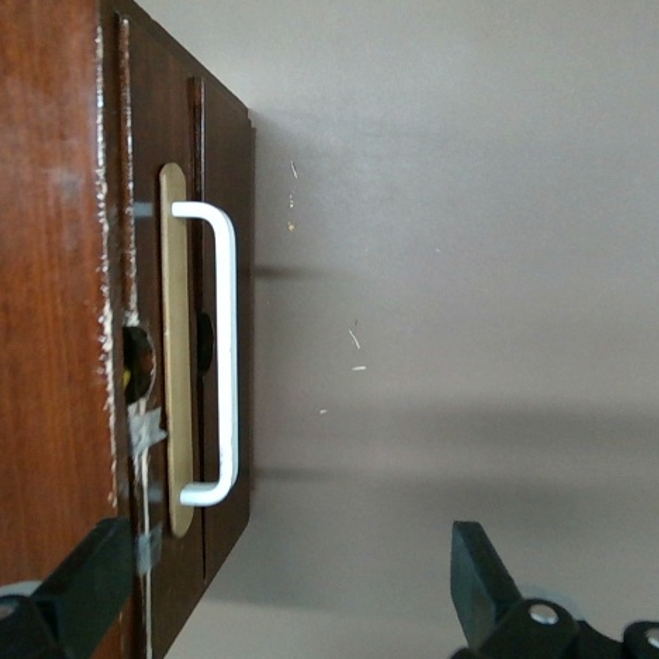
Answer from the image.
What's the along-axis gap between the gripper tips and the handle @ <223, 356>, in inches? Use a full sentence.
Along the gripper's pointing direction, the handle @ <223, 356> lies ahead of the fingertips by 5.0in.
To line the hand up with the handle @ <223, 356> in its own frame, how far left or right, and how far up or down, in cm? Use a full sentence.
In the gripper's own frame, pointing the fingers straight at the handle @ <223, 356> calls for a shift of 4.5cm left and 3.5cm up.
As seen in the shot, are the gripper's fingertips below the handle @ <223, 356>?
Yes.
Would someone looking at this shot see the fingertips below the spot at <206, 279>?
Yes.
